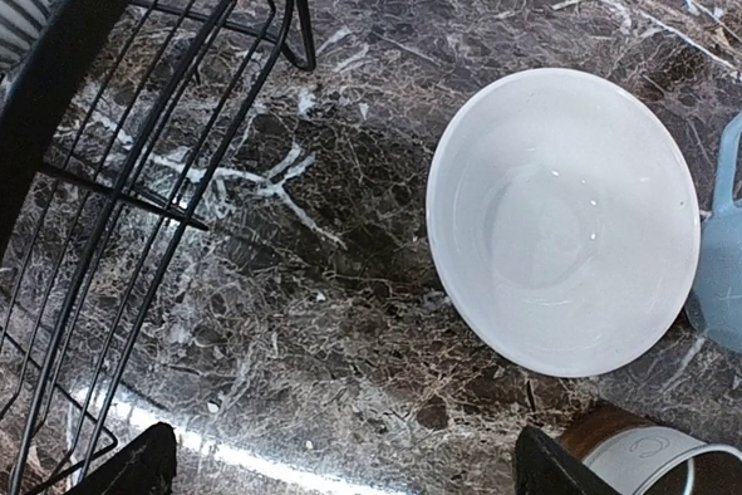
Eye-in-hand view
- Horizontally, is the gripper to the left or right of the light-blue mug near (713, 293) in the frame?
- left
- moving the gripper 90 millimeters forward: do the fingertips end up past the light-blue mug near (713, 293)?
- yes
